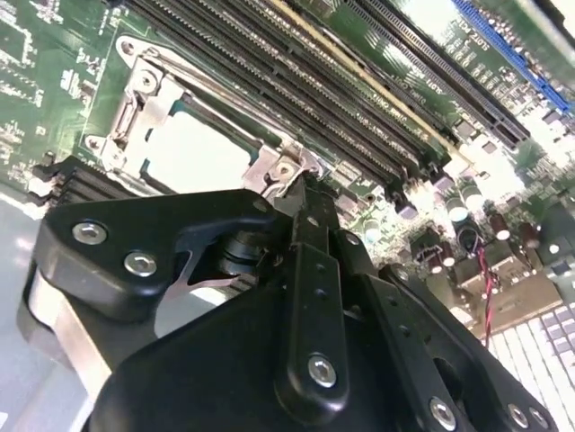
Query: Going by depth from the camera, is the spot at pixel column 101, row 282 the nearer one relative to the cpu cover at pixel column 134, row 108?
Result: yes
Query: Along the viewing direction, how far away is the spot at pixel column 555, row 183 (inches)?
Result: The spot at pixel column 555, row 183 sits about 6.2 in away.
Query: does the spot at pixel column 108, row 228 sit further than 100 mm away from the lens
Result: no
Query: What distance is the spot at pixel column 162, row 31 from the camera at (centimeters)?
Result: That's 13.7 cm.
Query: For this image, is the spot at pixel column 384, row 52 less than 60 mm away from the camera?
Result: no
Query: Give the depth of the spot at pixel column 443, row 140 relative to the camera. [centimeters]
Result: The depth is 14.8 cm.
